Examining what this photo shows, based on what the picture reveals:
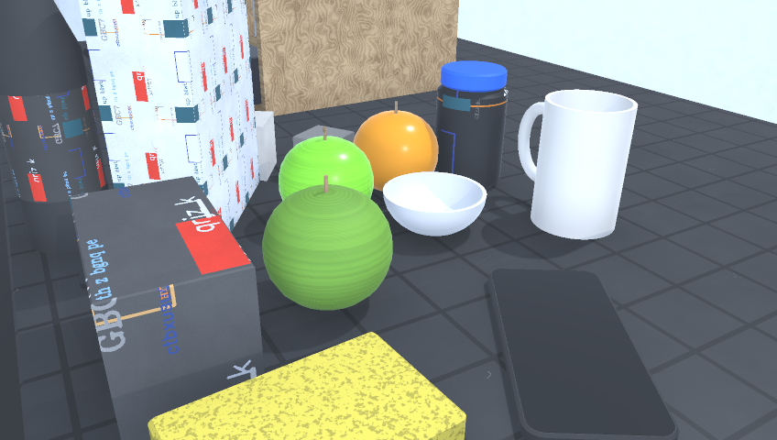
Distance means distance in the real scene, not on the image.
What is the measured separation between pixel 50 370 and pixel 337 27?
0.550 meters

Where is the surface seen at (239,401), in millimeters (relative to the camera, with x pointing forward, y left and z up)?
(272, 64, -78)

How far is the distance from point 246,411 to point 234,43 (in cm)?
31.1

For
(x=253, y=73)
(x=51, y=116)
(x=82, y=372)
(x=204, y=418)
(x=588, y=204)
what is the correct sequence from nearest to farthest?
(x=204, y=418), (x=82, y=372), (x=51, y=116), (x=588, y=204), (x=253, y=73)

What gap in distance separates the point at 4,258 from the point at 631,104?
236.6 cm

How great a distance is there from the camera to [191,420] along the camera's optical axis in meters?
0.261

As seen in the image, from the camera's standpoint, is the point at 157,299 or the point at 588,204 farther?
the point at 588,204

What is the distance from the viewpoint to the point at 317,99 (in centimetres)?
79.6

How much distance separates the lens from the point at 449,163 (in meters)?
0.558

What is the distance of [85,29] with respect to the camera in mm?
374

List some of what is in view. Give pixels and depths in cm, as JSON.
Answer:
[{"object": "jar", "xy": [471, 120], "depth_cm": 53.5}, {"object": "bowl", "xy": [434, 198], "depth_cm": 52.6}]

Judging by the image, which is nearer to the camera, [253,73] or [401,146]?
[401,146]

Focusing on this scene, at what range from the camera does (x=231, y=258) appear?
0.291m

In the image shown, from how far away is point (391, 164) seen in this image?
1.714 feet

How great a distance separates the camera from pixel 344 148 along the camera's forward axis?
47.5cm

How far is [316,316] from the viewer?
1.277ft

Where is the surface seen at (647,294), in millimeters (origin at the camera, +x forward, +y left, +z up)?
(417, -171, -49)

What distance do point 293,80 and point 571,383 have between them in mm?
552
